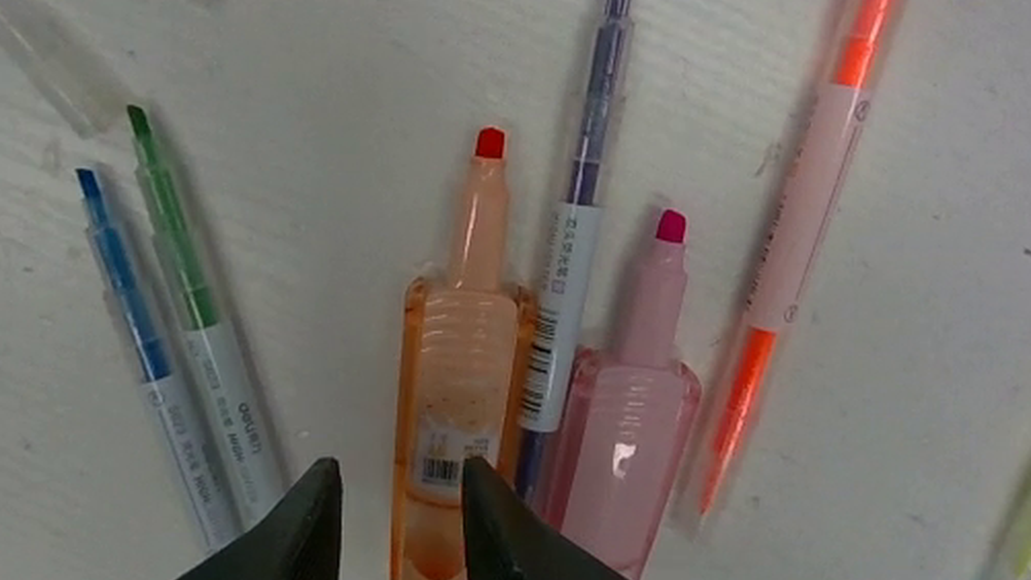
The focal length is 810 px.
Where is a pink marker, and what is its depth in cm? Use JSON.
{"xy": [624, 422], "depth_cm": 16.8}
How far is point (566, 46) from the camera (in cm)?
15.3
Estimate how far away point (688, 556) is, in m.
0.19
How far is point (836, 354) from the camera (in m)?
0.17
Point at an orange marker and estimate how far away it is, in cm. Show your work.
Location: (453, 414)
Edge pixels: (399, 376), (522, 384)
Span in the image = sqrt((522 - 399)^2 + (384 - 376)^2) = 123 px
Actual span: about 2.6 cm
Distance = focal length * actual span / span in the image = 810 * 2.6 / 123 = 17.1 cm
